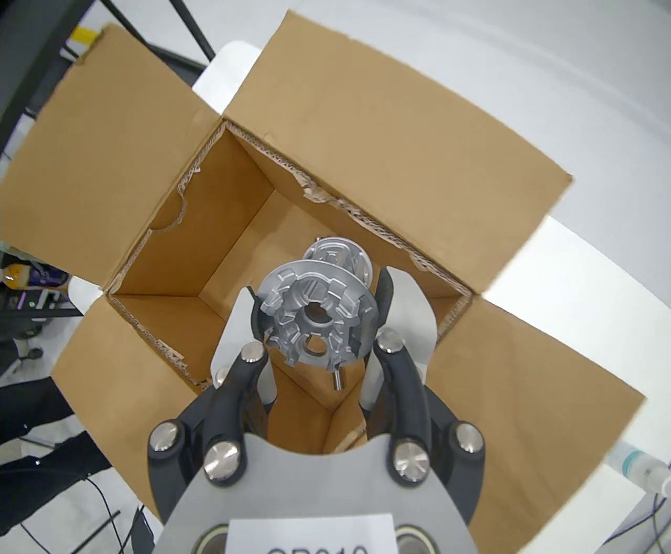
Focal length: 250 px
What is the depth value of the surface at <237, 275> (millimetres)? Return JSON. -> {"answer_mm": 410}
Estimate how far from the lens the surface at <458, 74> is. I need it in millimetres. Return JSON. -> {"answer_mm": 997}
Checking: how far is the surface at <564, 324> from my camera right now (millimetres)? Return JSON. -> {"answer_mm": 334}
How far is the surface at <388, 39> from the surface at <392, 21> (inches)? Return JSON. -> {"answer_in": 4}
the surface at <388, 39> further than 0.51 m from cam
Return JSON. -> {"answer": true}
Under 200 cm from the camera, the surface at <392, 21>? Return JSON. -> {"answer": true}
